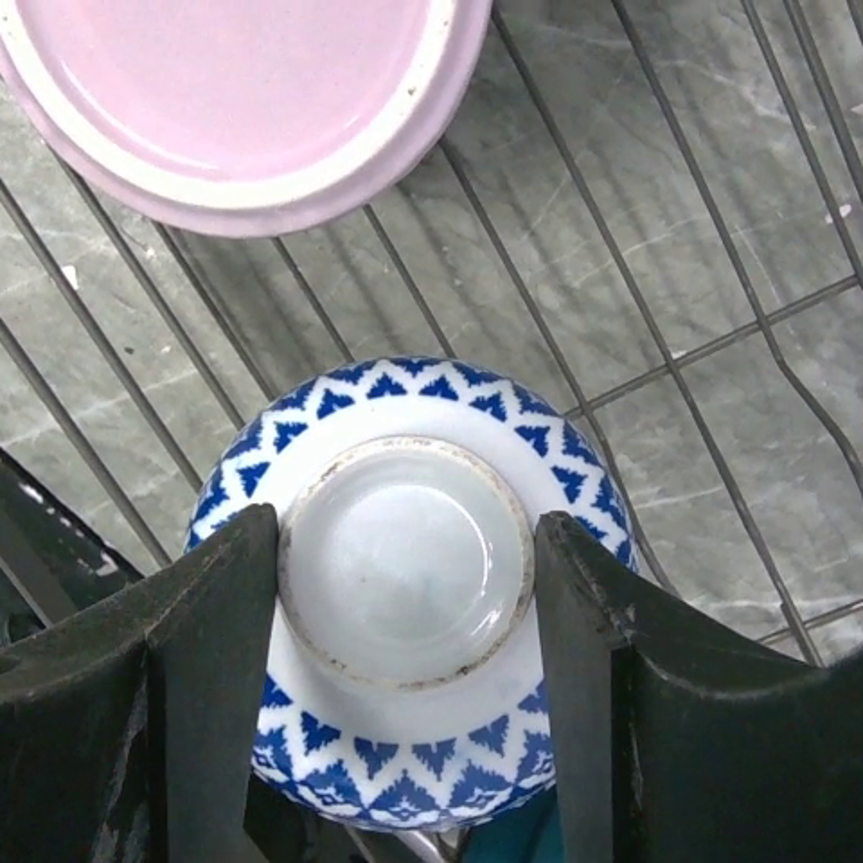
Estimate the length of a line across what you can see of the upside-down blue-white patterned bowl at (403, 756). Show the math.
True size ≈ 9.5 cm
Opposite edges: (313, 809), (476, 369)
Apparent size = sqrt((476 - 313)^2 + (809 - 369)^2) = 469 px
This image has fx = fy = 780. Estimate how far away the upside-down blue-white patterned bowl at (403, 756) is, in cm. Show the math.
Distance from the camera = focal length * true size / apparent size = 780 * 9.5 / 469 = 15.8 cm
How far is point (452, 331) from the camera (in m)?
0.27
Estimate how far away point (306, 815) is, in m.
0.33
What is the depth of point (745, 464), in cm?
27.8
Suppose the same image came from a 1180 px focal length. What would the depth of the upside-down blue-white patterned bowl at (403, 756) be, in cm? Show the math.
Distance from the camera = focal length * true size / apparent size = 1180 * 9.5 / 469 = 23.9 cm
